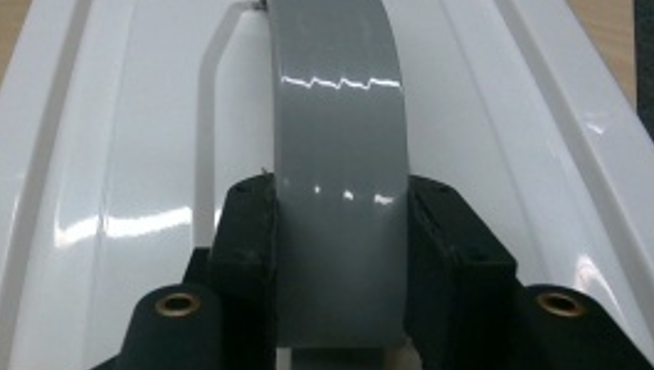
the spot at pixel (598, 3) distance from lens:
29.5cm.
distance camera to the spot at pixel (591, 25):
28.6cm.
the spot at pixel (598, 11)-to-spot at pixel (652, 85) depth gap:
81.6cm.
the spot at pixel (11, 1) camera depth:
29.2cm.
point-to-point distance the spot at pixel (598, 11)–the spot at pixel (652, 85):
96.5cm.
